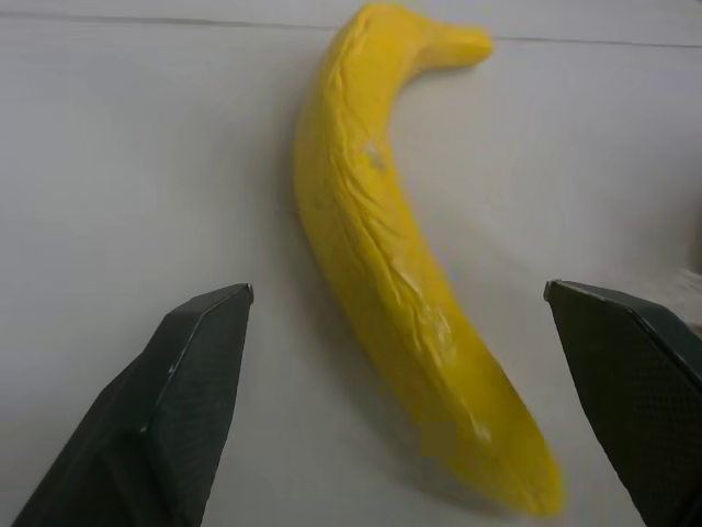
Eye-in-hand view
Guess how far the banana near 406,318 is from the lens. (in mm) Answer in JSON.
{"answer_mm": 89}

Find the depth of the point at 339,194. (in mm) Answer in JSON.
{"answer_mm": 96}

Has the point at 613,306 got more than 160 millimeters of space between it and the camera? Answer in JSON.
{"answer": false}

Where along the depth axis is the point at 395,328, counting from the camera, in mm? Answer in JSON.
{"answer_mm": 90}

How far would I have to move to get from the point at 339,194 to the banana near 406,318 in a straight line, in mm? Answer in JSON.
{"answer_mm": 31}

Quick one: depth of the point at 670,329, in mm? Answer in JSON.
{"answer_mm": 66}

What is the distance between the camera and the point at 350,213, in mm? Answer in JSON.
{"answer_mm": 94}

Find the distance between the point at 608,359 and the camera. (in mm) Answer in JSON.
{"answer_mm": 76}

